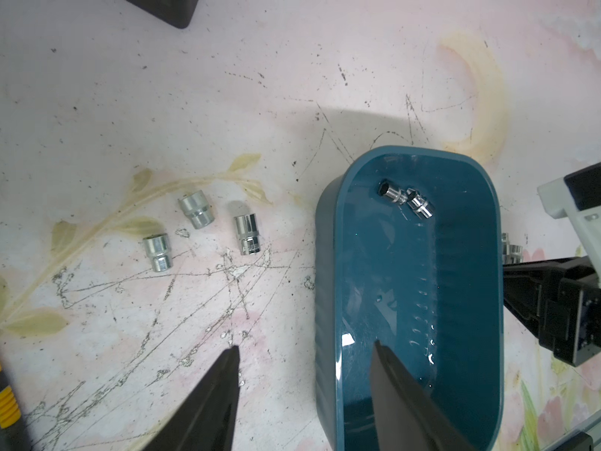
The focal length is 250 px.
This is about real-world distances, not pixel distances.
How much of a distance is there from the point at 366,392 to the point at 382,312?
7.3cm

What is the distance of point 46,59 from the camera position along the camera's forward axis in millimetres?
165

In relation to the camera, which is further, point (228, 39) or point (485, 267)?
point (485, 267)

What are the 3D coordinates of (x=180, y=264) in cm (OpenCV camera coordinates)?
(-9.0, 2.7, 19.4)

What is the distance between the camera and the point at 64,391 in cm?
17.0

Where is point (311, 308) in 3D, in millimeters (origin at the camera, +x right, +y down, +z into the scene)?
(10, 70, 230)

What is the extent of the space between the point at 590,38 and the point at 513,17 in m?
0.206

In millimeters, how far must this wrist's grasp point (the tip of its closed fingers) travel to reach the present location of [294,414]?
166

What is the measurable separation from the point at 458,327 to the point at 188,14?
34.0 centimetres

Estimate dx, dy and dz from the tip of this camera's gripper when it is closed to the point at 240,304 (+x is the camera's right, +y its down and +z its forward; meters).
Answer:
(-0.051, 0.012, 0.112)

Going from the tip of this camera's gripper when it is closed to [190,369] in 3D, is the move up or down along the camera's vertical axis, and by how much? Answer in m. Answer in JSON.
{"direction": "down", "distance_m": 0.054}

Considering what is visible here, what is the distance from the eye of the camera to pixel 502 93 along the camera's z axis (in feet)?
1.064

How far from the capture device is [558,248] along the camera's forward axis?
0.368m

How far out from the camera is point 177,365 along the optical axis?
7.59 inches

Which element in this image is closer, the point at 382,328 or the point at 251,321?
the point at 251,321

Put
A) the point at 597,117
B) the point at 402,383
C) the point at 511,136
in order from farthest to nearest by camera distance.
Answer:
the point at 597,117 > the point at 511,136 > the point at 402,383

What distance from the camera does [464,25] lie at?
30.0cm

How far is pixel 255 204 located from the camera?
0.213m

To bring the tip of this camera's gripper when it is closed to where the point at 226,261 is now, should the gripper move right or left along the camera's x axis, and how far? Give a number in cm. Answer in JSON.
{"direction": "left", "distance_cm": 6.2}

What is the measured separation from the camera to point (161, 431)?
6.3 centimetres

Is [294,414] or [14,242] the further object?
[294,414]

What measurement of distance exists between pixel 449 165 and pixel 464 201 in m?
0.049

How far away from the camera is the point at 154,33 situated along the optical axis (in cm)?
18.6

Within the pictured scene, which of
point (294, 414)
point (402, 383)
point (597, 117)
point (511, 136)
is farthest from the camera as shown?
point (597, 117)

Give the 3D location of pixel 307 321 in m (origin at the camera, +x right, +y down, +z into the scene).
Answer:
(0.006, 0.080, 0.228)

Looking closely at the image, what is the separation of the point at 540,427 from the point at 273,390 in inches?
15.82

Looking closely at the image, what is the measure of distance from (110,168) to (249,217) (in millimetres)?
99
